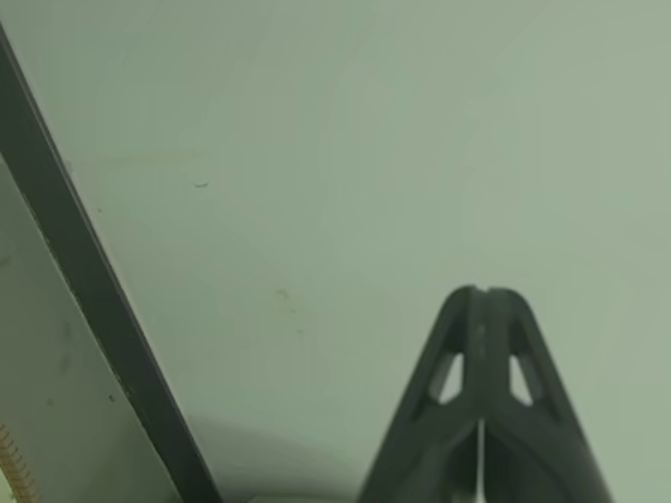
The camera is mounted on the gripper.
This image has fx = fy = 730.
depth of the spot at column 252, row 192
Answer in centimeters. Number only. 67
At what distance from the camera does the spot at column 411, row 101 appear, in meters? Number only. 0.58
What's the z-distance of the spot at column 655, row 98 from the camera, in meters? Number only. 0.53
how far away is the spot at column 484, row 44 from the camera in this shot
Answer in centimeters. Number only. 54
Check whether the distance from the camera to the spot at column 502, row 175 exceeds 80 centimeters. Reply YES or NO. NO.
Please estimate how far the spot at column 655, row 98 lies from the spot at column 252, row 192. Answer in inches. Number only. 14
